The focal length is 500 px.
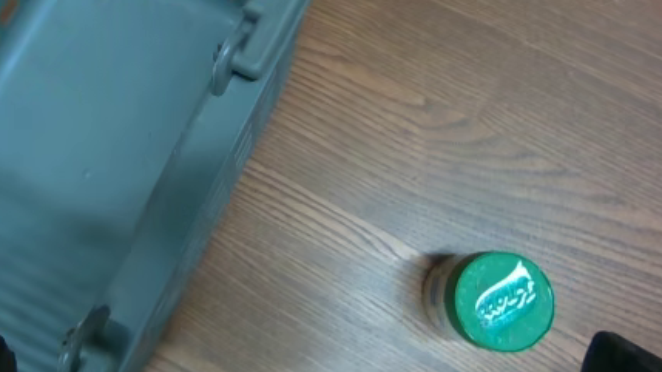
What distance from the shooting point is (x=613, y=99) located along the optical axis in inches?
18.21

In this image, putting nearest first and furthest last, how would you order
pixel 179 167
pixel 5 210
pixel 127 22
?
pixel 179 167 → pixel 5 210 → pixel 127 22

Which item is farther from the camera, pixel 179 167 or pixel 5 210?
pixel 5 210

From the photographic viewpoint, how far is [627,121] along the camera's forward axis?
1.507 feet

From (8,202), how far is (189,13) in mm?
225

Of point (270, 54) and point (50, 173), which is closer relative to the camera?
point (270, 54)

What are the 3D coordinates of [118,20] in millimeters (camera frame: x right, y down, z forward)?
(-190, -147, 430)

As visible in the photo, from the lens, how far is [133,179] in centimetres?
40.5

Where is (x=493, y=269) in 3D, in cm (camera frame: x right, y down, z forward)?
(10.5, 5.5, 34.0)

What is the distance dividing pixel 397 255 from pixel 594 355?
1.081 feet

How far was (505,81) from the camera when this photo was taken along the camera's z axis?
0.46 metres

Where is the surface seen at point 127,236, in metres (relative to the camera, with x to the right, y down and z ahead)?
(-0.167, 0.042, 0.396)

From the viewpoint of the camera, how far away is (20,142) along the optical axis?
402 millimetres

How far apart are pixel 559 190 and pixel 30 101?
18.11 inches

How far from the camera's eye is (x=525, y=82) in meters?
0.46

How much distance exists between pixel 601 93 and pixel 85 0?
46.5cm

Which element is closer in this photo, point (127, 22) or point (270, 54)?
point (270, 54)

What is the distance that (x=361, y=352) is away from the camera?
40.7 cm

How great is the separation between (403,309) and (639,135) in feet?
0.84

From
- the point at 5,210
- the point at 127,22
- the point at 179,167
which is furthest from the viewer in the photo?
the point at 127,22

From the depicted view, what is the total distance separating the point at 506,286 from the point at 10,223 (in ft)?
1.26

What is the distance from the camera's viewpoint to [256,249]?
41.5 cm

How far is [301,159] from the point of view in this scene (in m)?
0.43
